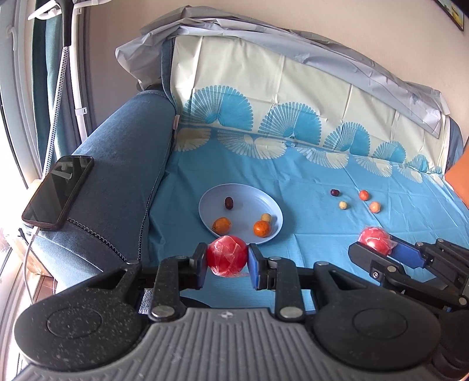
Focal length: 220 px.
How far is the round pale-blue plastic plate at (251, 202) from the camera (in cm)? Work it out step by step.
Real size ≈ 20.1 cm
Edges: (199, 203), (282, 222)
Size in the image = sqrt((282 - 199)^2 + (222 - 203)^2) = 85 px
Distance = focal length * real size / size in the image = 220 * 20.1 / 85 = 52.0 cm
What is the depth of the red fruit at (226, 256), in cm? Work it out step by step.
Real size ≈ 2.7 cm
Edges: (226, 276), (227, 235)
Size in the image = sqrt((227 - 226)^2 + (276 - 235)^2) = 41 px
Distance = focal length * real size / size in the image = 220 * 2.7 / 41 = 14.5 cm
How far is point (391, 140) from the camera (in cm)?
86.2
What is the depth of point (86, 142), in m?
0.388
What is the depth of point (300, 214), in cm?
56.5
